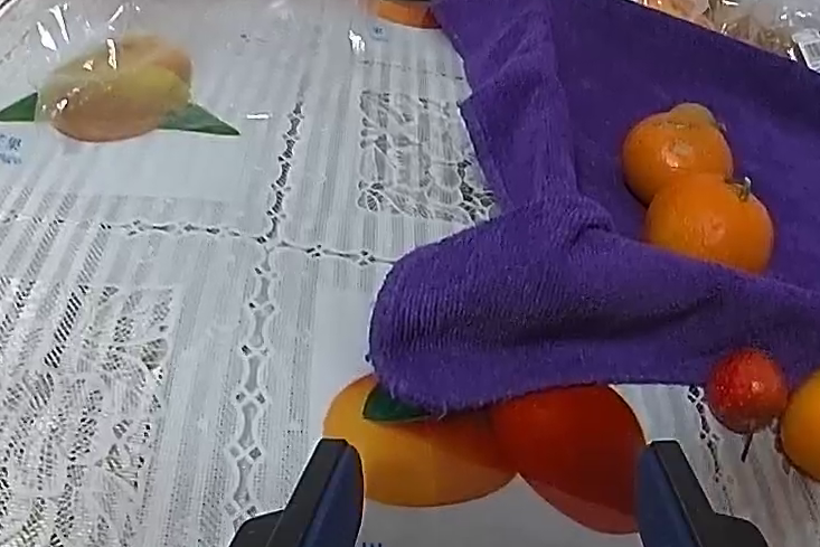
how far is the red fruit at (743,390) from the purple towel at (544,294) in real life
Give it in inches. Tell me briefly.
approx 2.5 inches
To grasp the red fruit at (743,390), what opening width is needed in inches? Tell me briefly.
Roughly 0.9 inches.
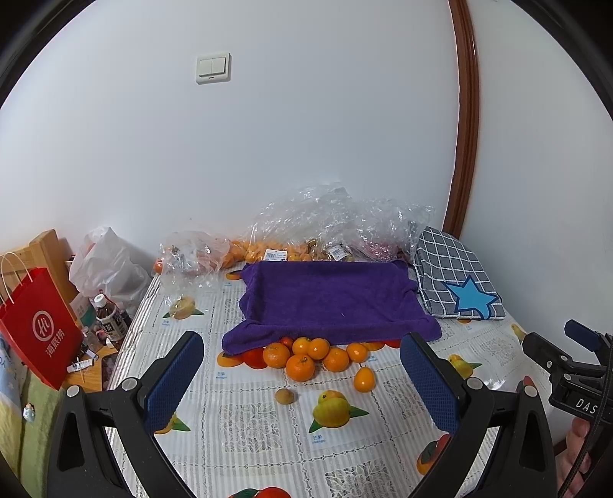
how far is the bottle at (107,313) from the oval orange fruit at (275,355) in real life
Give it in inches. Tell me briefly.
approx 15.9 inches
To grasp the oval orange fruit at (275,355), what opening width is needed in inches? Tell me briefly.
Roughly 1.5 inches.
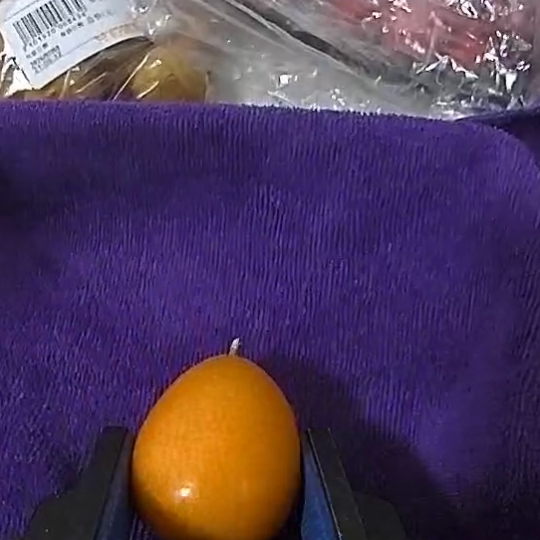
To grasp the orange fruit at (217,445), what opening width is needed in inches? Tell me briefly.
Roughly 1.3 inches.
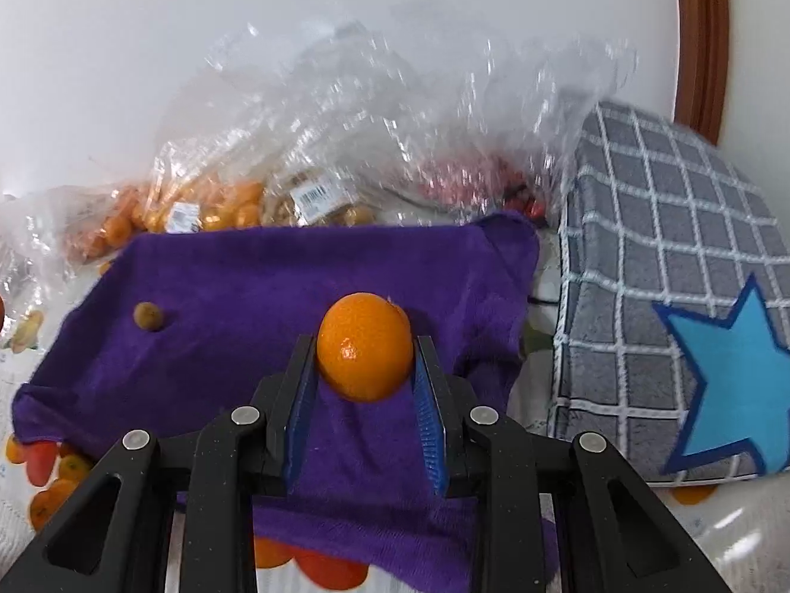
To grasp the little orange at (365,340), what opening width is needed in inches? Tell me briefly.
Roughly 1.2 inches.
